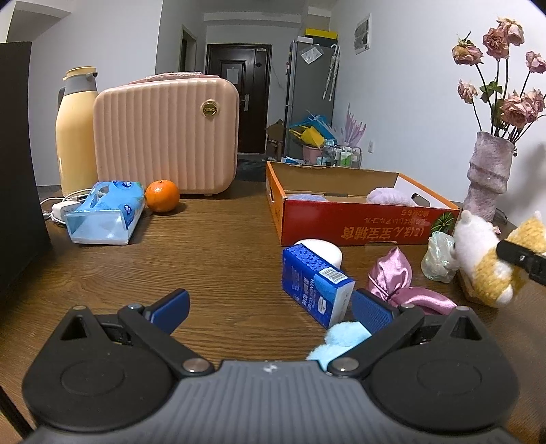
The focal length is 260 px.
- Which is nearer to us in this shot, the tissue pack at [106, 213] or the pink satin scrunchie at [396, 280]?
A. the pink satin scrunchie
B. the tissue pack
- A
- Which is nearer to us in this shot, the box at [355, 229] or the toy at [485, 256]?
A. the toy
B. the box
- A
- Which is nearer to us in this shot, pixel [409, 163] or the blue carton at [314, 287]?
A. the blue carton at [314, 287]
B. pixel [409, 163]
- A
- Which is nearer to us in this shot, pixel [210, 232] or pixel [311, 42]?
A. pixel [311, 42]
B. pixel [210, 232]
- B
